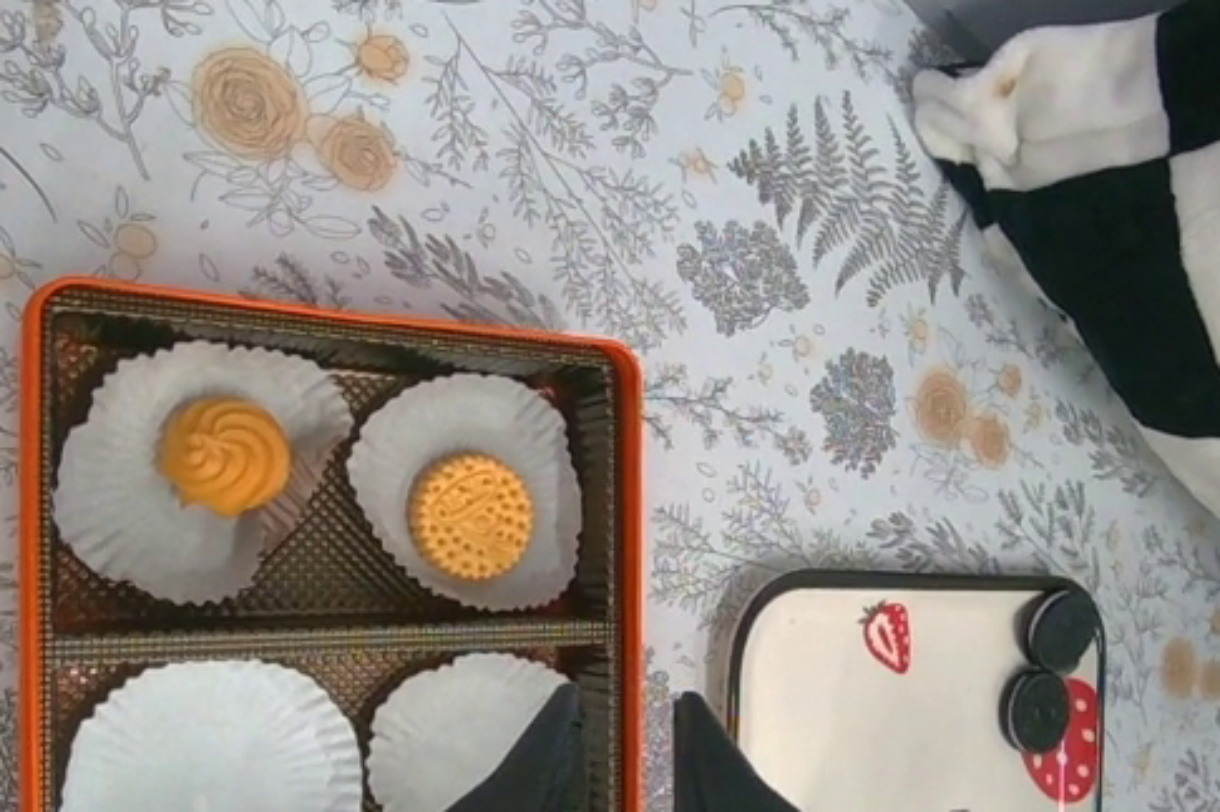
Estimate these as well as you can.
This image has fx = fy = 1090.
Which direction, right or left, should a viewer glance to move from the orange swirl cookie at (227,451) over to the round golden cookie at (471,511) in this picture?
right
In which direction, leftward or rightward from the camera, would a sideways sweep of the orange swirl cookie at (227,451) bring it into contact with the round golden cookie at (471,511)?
rightward
